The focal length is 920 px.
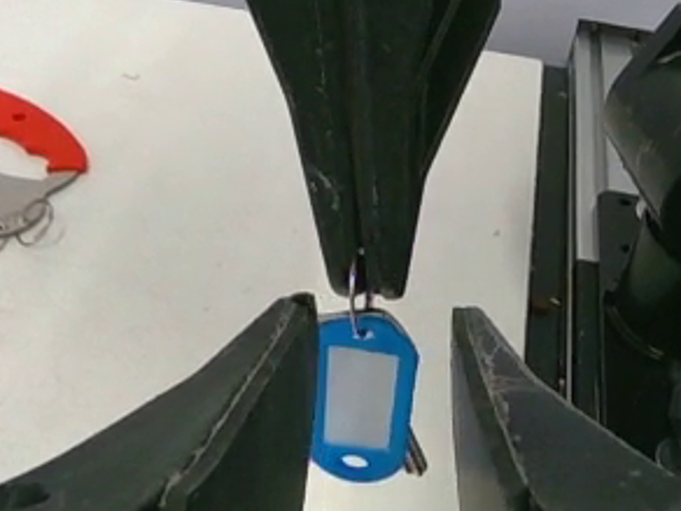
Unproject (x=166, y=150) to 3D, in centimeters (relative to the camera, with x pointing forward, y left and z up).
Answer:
(51.0, 9.4, 5.8)

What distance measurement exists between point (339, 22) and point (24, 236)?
328 mm

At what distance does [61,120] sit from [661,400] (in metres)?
0.352

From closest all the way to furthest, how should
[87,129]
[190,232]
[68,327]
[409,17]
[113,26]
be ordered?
[409,17], [68,327], [190,232], [87,129], [113,26]

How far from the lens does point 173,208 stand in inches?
18.59

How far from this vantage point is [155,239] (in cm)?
45.5

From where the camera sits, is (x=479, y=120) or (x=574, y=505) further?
(x=479, y=120)

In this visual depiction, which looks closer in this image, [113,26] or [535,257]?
[535,257]

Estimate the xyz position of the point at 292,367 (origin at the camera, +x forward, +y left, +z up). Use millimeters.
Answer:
(124, 6, -15)

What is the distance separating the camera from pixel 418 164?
0.170 metres

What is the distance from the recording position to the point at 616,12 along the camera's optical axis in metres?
0.641

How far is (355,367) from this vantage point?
176 mm

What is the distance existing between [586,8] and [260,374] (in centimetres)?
59.5

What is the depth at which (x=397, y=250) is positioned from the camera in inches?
6.94

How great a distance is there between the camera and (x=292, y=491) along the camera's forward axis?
0.412ft

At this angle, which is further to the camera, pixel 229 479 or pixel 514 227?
pixel 514 227

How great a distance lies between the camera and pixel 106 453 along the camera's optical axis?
0.291ft

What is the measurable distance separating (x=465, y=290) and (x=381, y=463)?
0.857ft

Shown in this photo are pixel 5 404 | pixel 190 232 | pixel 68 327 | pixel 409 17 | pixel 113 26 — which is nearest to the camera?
pixel 409 17

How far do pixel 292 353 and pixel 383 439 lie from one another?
0.215 feet

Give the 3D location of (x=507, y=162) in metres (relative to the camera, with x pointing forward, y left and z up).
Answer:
(0.522, -0.096, 0.054)

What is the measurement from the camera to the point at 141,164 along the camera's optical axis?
1.631 ft

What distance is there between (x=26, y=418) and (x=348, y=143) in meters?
0.251
